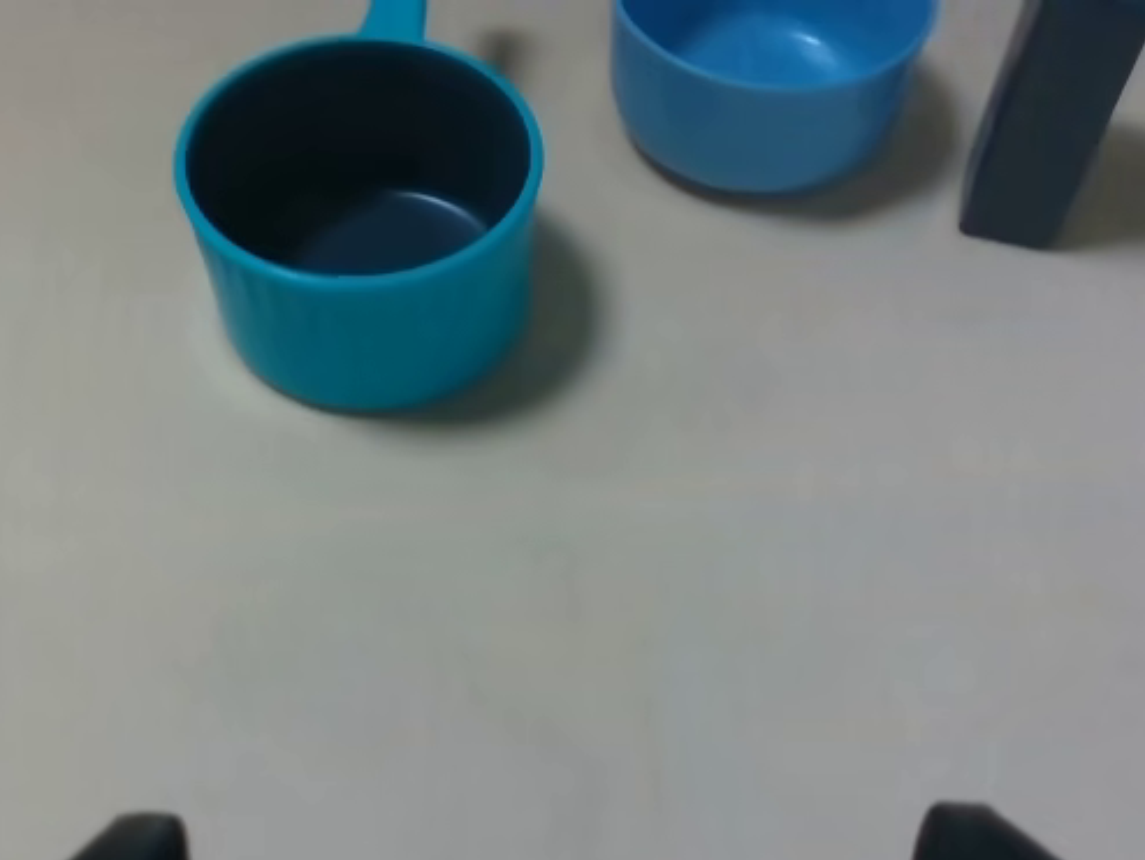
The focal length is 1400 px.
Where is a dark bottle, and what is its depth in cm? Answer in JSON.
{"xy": [1060, 112], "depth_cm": 43.5}
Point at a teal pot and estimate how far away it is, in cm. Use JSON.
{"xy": [362, 221], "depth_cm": 49.1}
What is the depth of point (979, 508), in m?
0.43
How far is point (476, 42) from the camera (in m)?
0.55
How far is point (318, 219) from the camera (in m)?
0.49
